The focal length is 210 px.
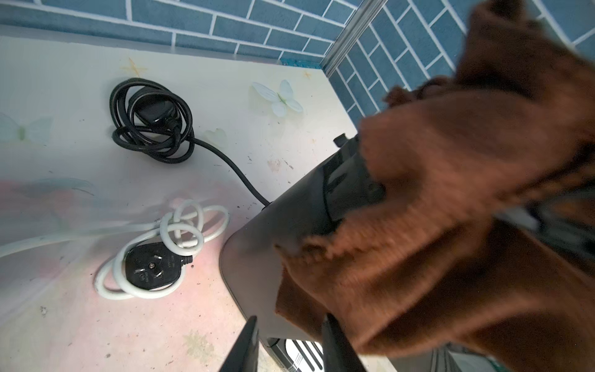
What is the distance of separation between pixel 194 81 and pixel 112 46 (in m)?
0.10

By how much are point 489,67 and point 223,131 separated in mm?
321

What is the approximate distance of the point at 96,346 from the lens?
182mm

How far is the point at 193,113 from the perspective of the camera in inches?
12.32

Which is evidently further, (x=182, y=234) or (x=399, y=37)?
(x=399, y=37)

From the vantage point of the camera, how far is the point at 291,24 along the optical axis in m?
0.44

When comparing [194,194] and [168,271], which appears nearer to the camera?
[168,271]

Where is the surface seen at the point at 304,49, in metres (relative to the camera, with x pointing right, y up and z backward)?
(0.034, 0.352, -0.521)

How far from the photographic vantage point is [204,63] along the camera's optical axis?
35.8 centimetres

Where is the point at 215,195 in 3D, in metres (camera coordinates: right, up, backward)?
(-0.103, 0.004, -0.285)

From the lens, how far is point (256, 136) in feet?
1.19

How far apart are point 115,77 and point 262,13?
273mm

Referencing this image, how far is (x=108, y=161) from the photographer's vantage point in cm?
23.5

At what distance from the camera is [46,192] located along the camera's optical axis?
0.20 metres

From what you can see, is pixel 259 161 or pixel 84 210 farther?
pixel 259 161

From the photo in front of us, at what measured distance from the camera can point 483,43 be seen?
0.06m

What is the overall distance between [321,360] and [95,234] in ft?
0.97

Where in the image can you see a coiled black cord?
[151,122]
